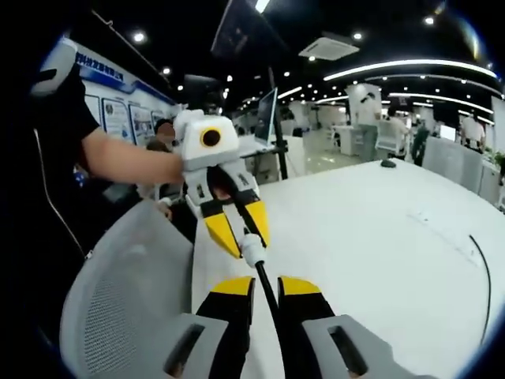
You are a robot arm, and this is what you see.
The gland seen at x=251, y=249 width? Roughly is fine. Maybe 21 mm.
